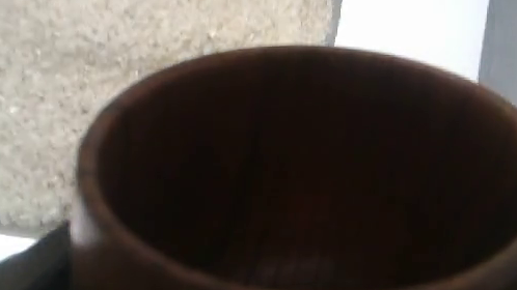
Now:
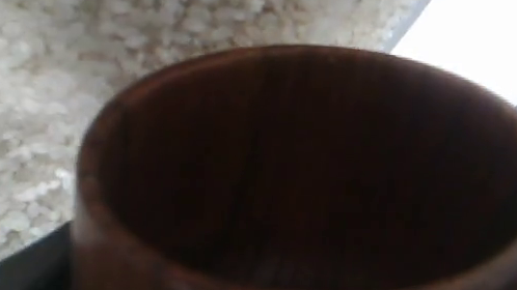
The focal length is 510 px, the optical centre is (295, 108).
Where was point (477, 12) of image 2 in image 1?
[397, 50]
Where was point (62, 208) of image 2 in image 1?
hidden
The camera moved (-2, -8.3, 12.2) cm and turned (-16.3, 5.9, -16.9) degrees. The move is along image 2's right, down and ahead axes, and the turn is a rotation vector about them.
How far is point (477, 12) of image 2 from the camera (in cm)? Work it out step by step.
Same point in image 1: (397, 50)
Lens distortion: small
With the camera's turn undone = (397, 50) rotated by (16.3, -5.9, 16.9) degrees = (384, -74)
Parallax in x = 384 - 477 = -93 px
Pixels from centre = 384 - 295 = 89 px
Depth = (focal length · move right - pixels from centre · move ahead) / parallax = (510 · (-2) - 89 · 12.2) / (-93) = (-1020 - 1085.8) / (-93) = -2105.8 / (-93) = 22.6 cm
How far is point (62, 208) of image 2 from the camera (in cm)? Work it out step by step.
Same point in image 1: hidden, so can't triangulate
Depth by eye ≈ 13.5 cm
